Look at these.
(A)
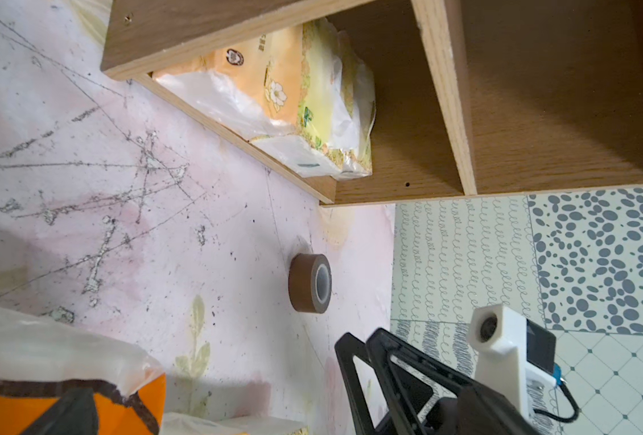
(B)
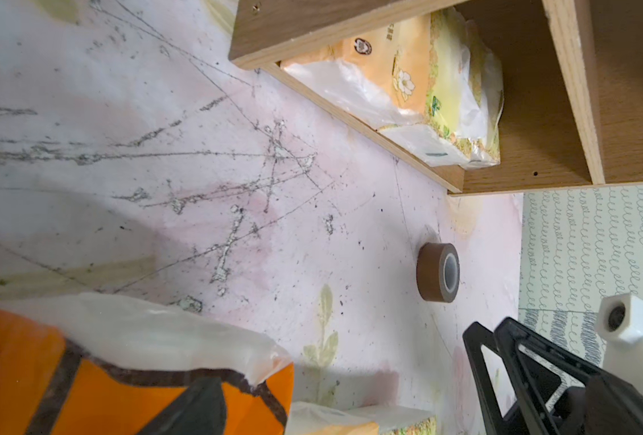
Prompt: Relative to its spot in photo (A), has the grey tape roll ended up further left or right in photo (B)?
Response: Right.

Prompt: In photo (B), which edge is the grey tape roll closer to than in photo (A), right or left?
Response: Right.

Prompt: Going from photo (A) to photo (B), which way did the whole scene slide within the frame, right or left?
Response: Right.

